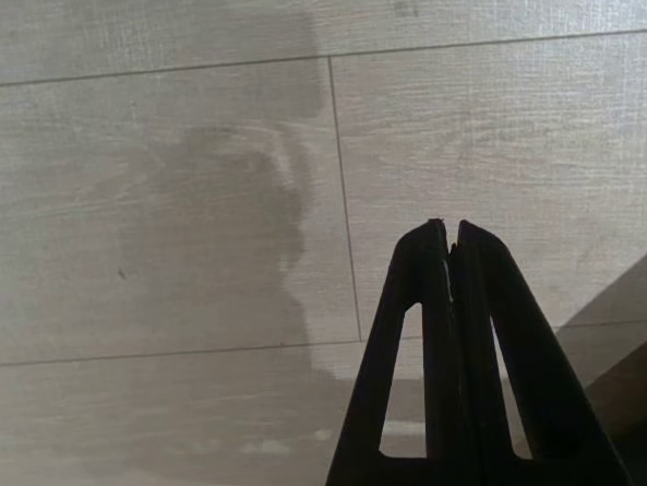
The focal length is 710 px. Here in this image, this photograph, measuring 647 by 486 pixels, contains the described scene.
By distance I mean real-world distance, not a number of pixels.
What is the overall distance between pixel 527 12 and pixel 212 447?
1.244 feet

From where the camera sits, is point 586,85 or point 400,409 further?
point 400,409

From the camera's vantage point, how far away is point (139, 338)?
517mm

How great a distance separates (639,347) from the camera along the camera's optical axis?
19.05 inches

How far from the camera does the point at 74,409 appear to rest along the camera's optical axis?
54.4cm

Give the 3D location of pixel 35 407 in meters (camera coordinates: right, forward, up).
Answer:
(-0.213, 0.547, -0.124)

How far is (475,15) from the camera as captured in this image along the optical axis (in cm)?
41.6

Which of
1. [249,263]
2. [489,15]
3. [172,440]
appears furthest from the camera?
[172,440]

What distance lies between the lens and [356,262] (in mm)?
480

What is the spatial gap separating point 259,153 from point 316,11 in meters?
0.094

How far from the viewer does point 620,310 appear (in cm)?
47.5

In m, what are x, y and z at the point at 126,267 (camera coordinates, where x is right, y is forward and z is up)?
(-0.132, 0.497, -0.016)

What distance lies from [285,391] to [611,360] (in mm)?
237

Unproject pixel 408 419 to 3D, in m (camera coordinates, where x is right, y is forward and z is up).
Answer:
(0.064, 0.517, -0.130)

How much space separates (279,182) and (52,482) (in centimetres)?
31.2

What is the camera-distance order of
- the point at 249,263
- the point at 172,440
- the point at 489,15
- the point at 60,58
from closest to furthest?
the point at 489,15 < the point at 60,58 < the point at 249,263 < the point at 172,440

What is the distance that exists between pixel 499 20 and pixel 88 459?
436mm

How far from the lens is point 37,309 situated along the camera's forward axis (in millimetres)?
515

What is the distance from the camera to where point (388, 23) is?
42.2 centimetres

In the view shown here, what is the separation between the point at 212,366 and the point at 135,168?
0.150 m

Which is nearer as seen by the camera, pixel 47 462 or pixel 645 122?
pixel 645 122

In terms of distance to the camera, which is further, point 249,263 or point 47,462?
point 47,462

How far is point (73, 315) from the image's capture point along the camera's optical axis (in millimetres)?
514
